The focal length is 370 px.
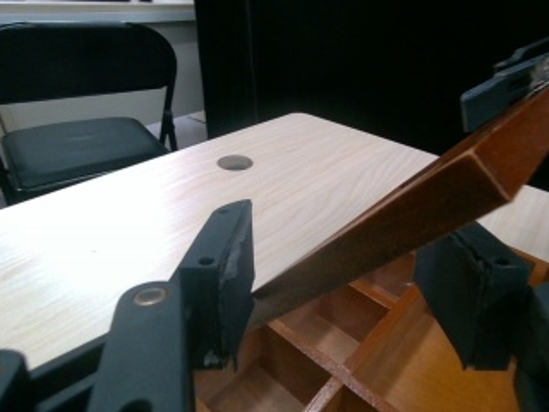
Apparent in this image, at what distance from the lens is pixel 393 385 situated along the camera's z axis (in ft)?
0.807

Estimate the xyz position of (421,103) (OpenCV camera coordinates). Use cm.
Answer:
(41.7, -29.0, 103.0)

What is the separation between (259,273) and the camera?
1.113ft

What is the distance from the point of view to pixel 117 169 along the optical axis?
1.077 metres

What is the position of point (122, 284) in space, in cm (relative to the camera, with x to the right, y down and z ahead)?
(-12.8, 6.6, 32.4)

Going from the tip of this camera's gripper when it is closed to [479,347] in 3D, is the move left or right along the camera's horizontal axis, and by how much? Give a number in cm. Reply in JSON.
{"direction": "right", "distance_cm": 2.5}

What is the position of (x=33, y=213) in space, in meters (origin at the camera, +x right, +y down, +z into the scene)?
(-0.253, 0.008, 0.408)

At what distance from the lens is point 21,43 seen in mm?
799

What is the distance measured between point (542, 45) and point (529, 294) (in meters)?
0.281

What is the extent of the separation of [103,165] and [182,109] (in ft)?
3.603

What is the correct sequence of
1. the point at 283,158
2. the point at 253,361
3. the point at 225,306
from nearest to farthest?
1. the point at 225,306
2. the point at 253,361
3. the point at 283,158

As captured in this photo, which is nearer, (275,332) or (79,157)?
(275,332)

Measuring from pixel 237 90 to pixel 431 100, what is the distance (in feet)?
2.631

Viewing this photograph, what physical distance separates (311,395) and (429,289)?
16.5 centimetres

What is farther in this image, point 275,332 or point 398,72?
point 398,72

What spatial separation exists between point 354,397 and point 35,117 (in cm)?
163.1

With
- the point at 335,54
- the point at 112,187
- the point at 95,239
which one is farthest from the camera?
the point at 335,54

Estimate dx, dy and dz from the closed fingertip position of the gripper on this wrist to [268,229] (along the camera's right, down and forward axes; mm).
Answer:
(-23, 17, 285)

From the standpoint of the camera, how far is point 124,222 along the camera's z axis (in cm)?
39.9

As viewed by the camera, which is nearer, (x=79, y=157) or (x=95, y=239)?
(x=95, y=239)

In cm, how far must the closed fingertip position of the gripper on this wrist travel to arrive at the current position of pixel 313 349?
12.4

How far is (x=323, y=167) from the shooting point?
0.526 meters

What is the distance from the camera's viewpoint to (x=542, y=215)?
44.1cm

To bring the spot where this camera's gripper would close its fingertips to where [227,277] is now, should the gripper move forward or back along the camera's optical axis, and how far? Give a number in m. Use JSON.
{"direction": "back", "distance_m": 0.036}

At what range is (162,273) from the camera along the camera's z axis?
336mm

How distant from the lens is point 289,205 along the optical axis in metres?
0.438

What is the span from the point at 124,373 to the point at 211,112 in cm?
168.7
